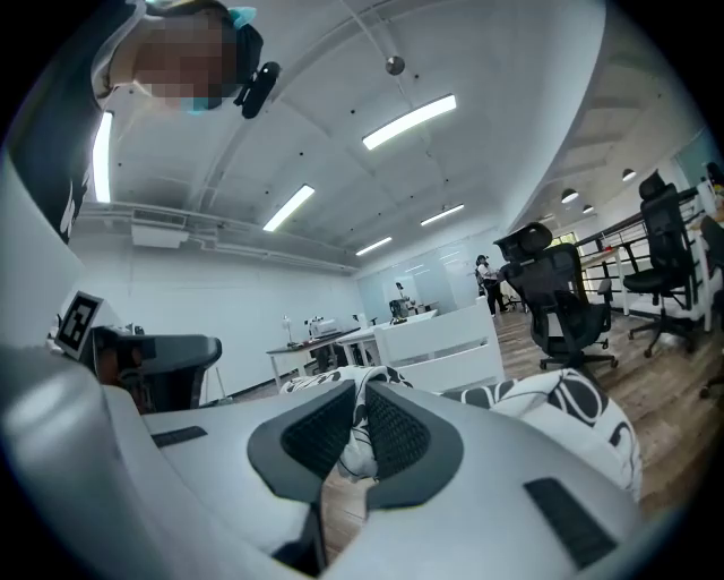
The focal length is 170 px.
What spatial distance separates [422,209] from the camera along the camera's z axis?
16.048 ft

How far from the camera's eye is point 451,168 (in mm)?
3328

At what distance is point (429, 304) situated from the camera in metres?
5.235

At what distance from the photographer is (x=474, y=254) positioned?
4.621 meters

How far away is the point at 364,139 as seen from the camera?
157.2 centimetres

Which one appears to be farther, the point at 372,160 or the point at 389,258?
the point at 389,258

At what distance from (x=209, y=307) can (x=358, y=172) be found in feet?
12.905

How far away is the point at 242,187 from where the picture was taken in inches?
94.25

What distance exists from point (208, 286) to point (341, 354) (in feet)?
9.668

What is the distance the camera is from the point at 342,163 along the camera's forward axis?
2.711 metres

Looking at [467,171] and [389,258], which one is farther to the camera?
[389,258]

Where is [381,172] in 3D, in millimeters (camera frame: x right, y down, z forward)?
(411, -2573, 3191)

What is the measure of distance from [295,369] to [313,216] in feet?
12.643

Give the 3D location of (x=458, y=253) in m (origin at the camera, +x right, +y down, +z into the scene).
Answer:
(2.995, -1.249, 4.837)

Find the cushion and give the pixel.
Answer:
(359, 436)

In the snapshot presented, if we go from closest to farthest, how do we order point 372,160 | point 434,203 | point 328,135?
point 328,135 < point 372,160 < point 434,203

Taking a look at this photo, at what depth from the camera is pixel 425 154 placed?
284.1 centimetres

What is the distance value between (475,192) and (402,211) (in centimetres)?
254.6
